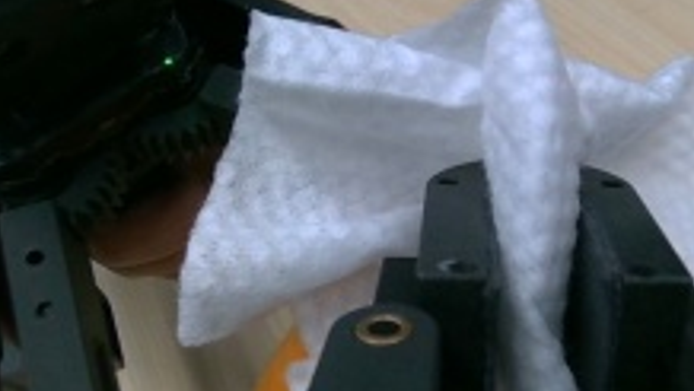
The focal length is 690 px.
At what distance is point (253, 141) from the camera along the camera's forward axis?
0.113 m

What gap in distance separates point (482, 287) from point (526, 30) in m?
0.041

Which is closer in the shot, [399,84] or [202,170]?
[399,84]

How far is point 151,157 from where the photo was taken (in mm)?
158

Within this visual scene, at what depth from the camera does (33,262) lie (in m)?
0.140

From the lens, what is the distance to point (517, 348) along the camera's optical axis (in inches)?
3.25

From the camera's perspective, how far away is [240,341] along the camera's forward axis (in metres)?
0.259

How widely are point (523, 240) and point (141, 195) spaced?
0.120m

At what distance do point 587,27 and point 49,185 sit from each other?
0.286m

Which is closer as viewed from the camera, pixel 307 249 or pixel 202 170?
pixel 307 249

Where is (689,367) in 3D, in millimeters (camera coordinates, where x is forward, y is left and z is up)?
(63, -33, -17)

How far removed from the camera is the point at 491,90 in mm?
93

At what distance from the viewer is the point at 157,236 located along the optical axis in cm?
18.0

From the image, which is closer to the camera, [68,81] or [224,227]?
[224,227]

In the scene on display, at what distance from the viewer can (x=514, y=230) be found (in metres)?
0.086

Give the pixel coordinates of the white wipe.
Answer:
(482,154)

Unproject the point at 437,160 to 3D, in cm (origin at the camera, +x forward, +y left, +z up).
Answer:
(11.3, -1.5, 0.6)

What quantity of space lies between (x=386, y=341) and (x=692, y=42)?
0.320 m
